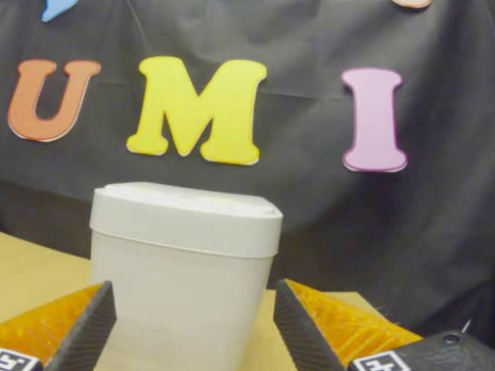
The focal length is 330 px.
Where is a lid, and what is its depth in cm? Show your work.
Position in the image: (159, 214)
Endpoints: (92, 206), (279, 231)
Span in pixels = sqrt((279 - 92)^2 + (231 - 206)^2) = 189 px
Actual span ≈ 18.2 cm
Distance from the camera = focal length * actual span / span in pixels = 330 * 18.2 / 189 = 31.8 cm
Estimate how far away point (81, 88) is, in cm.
91.3
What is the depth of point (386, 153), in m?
0.701
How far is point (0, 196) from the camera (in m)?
0.894
